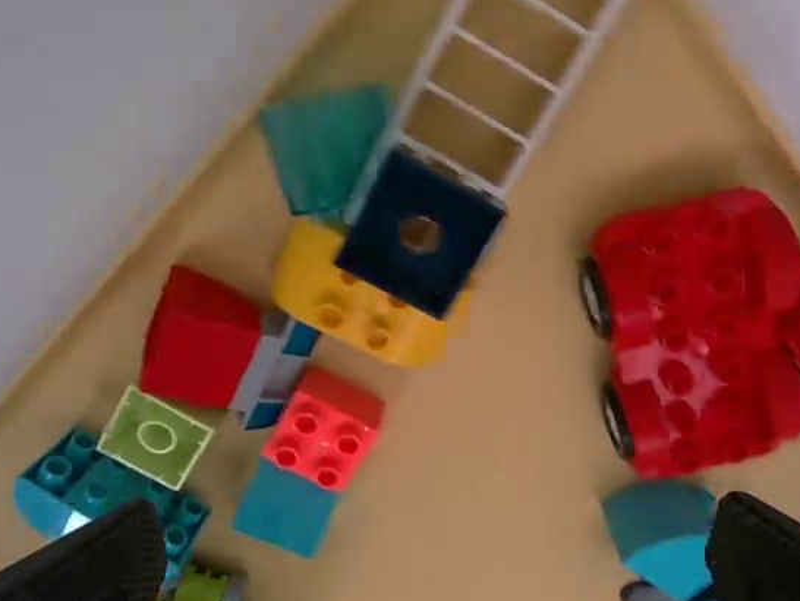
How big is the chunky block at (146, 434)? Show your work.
True size ≈ 3.3 cm
Edges: (111, 416), (197, 461)
Apparent size = √((197 − 111)² + (461 − 416)²) = 97 px
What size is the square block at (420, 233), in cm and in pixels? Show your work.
True size ≈ 3.2 cm
Edges: (390, 292), (449, 179)
Apparent size = √((449 − 390)² + (292 − 179)²) = 127 px
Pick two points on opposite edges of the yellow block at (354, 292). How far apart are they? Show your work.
True size ≈ 6.0 cm
Edges: (278, 261), (449, 332)
Apparent size = √((449 − 278)² + (332 − 261)²) = 185 px
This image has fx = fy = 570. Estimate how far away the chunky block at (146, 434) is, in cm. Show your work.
Distance from the camera = focal length × true size / apparent size = 570 × 3.3 / 97 = 19.4 cm
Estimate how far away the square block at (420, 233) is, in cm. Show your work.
Distance from the camera = focal length × true size / apparent size = 570 × 3.2 / 127 = 14.4 cm
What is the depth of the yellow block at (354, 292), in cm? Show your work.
Distance from the camera = focal length × true size / apparent size = 570 × 6.0 / 185 = 18.5 cm
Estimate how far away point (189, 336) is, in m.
0.18
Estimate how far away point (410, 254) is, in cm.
14.5
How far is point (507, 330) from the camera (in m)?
0.21
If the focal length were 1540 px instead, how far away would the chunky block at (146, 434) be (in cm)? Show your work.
Distance from the camera = focal length × true size / apparent size = 1540 × 3.3 / 97 = 52.4 cm
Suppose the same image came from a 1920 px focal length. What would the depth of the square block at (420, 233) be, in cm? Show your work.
Distance from the camera = focal length × true size / apparent size = 1920 × 3.2 / 127 = 48.4 cm
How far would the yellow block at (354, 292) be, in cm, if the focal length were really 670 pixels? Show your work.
Distance from the camera = focal length × true size / apparent size = 670 × 6.0 / 185 = 21.7 cm
